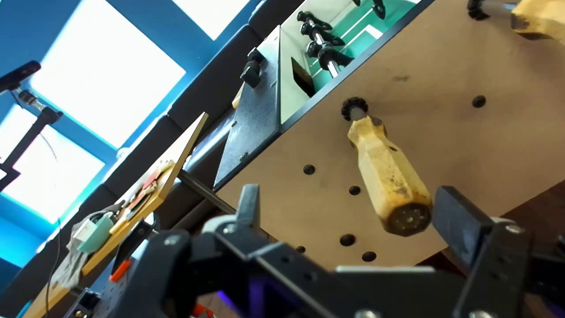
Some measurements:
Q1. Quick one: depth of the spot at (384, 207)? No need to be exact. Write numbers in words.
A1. twenty centimetres

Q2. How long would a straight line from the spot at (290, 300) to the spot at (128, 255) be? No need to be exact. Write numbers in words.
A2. fifty-three centimetres

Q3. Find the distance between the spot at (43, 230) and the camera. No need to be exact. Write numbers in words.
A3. five hundred twenty-seven centimetres

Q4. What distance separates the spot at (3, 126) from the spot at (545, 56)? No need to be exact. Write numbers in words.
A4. four hundred ninety-six centimetres

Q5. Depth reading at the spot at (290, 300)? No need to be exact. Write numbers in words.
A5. eight centimetres

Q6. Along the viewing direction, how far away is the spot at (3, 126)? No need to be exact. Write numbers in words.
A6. three hundred seventy-nine centimetres

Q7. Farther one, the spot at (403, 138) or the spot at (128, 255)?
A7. the spot at (128, 255)

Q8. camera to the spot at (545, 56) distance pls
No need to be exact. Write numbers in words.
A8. thirty-three centimetres

